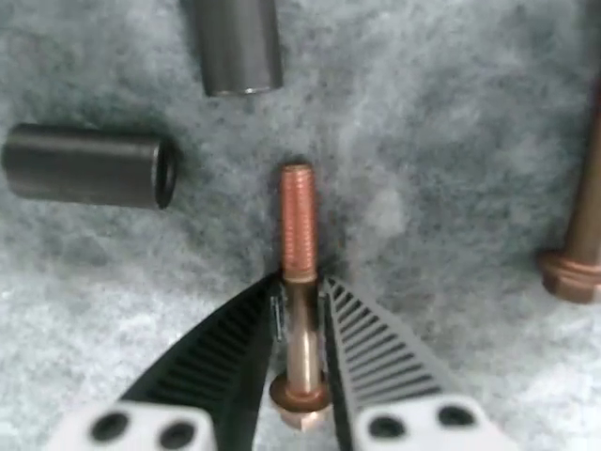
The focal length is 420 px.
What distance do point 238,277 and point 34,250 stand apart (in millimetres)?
61

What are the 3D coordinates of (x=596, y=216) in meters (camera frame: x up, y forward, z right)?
(0.002, 0.106, 0.074)

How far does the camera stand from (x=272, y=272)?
0.414 ft

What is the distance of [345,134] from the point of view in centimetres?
11.6

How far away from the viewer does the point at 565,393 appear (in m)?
0.147

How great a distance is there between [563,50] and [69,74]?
0.127m

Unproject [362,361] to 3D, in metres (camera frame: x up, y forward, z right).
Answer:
(-0.030, 0.093, 0.013)

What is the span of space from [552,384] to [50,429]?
0.179 m

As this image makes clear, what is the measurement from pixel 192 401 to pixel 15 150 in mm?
77

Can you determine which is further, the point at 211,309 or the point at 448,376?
the point at 211,309

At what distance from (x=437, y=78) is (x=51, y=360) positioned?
0.149 meters

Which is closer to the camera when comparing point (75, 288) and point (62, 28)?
point (62, 28)

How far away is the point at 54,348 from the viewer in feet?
0.462

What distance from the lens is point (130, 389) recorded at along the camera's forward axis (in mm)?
84

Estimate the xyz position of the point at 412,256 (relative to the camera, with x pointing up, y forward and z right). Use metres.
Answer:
(-0.009, 0.130, 0.034)

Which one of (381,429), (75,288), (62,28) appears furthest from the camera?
(75,288)

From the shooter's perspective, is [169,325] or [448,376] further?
[169,325]

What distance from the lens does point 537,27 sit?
0.106 meters

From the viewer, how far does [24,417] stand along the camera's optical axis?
0.152m

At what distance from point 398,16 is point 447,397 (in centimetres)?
8.8

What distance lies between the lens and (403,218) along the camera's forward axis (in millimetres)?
125

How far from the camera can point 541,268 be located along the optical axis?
119 millimetres

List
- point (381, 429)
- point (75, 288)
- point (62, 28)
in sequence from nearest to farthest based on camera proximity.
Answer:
point (381, 429)
point (62, 28)
point (75, 288)
